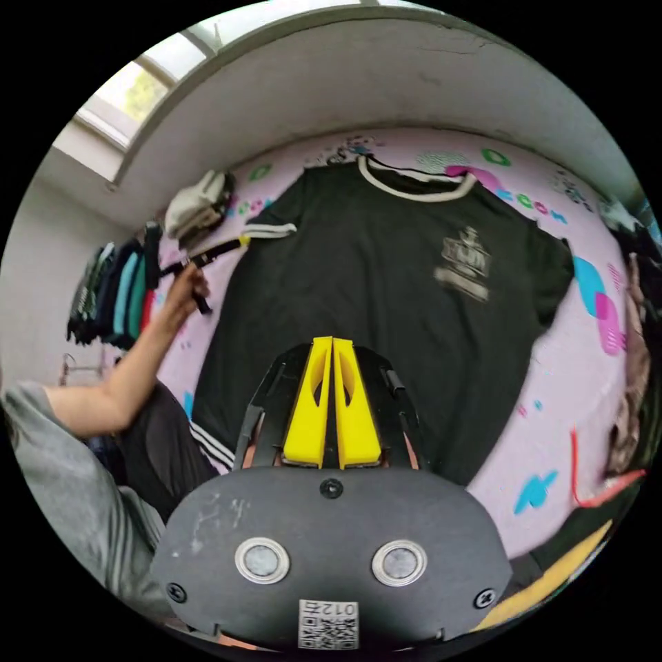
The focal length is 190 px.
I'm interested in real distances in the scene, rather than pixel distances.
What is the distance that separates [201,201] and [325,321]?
21.57 inches

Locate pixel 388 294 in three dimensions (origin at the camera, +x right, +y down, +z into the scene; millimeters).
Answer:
(101, -71, 313)

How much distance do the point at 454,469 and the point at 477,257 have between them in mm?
367

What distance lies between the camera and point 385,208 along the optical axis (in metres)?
0.337

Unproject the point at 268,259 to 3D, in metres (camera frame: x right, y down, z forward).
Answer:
(-0.135, -0.174, 0.406)

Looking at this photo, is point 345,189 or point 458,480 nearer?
point 458,480

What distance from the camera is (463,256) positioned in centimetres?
28.0

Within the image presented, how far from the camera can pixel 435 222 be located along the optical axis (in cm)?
30.5

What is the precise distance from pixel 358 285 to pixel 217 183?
62.5 cm

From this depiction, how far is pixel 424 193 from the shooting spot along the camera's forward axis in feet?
1.046

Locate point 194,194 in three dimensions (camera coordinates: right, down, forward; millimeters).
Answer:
(-432, -461, 435)

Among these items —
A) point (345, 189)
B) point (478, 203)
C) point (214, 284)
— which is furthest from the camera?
point (214, 284)

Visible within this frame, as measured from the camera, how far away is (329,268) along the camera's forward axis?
0.352 metres

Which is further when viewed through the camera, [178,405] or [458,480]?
[178,405]

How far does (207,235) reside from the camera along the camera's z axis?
54.6 centimetres

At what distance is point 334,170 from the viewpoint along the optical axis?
1.335ft

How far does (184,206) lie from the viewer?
1.419ft

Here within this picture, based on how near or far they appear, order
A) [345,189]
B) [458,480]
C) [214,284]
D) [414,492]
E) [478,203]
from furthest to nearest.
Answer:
[214,284], [345,189], [478,203], [458,480], [414,492]

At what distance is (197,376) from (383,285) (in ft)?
1.624

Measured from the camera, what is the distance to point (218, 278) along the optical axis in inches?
18.54

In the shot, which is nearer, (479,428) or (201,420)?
(479,428)

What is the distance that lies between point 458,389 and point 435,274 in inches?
7.54

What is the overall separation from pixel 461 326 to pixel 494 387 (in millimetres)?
115
